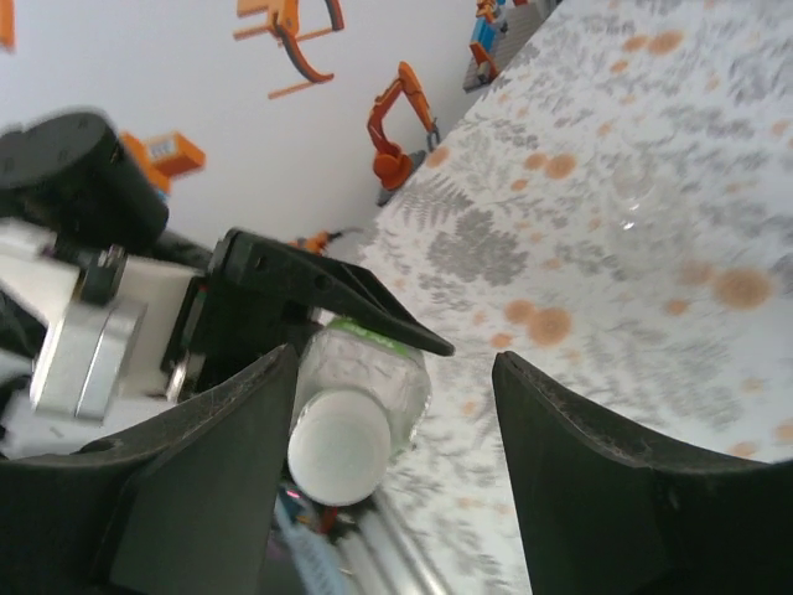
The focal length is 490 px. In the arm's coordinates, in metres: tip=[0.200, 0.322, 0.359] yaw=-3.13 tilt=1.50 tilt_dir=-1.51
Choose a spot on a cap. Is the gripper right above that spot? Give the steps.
Cap: at (337, 449)
Spot straight below the gripper: (649, 531)
Error right in the image ~ -0.023 m
Error up in the image ~ -0.022 m (measured in the arm's xy plane; from this camera angle, the point appears above the landing spot)
Image right, in the arm's axes = (cos(yaw), sin(yaw)) = (cos(-3.13), sin(-3.13)) = (-1.000, -0.012)
Image up, in the arm's axes = (-sin(yaw), cos(yaw)) = (0.012, -1.000)
Move = error right * image right + error up * image up = -0.023 * (-1.000, -0.012) + (-0.022) * (0.012, -1.000) = (0.023, 0.022) m
Goal = tip + move = (0.200, 0.322) + (0.023, 0.022) = (0.223, 0.344) m
Distance to move = sqrt(0.023**2 + 0.022**2) = 0.032 m
Lined up (within 0.02 m)? 0.032 >= 0.02, so no
